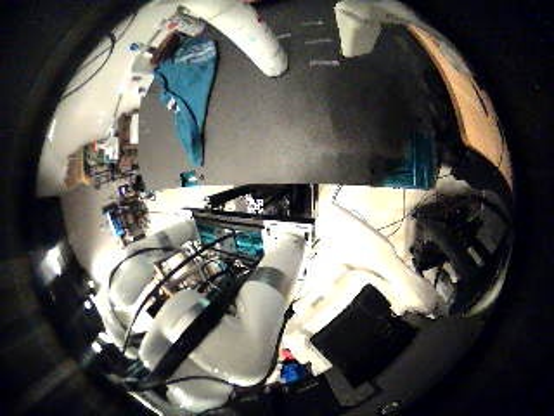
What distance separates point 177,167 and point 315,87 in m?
0.430

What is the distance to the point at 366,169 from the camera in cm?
17.0

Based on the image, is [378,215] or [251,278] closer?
[251,278]

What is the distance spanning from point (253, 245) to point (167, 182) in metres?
0.403

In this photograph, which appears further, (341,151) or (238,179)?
(238,179)

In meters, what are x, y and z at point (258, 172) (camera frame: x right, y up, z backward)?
(-0.030, 0.061, -0.244)

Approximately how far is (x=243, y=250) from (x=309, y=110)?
0.425 m

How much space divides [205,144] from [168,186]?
273 mm

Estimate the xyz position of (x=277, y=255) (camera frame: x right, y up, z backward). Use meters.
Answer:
(0.007, -0.107, -0.261)

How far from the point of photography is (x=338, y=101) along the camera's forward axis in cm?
15.5

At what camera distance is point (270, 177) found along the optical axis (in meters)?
0.236

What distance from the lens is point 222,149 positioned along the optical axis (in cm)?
26.2

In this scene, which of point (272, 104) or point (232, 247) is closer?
point (272, 104)

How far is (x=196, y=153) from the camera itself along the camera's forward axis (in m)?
0.274

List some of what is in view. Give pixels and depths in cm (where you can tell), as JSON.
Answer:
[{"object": "teal cloth", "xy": [193, 91]}, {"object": "dark table", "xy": [329, 122], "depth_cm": 17.1}]

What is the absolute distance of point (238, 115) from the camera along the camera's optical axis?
226 mm

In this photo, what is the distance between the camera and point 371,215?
0.822 meters

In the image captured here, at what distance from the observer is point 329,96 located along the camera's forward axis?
15.7 centimetres
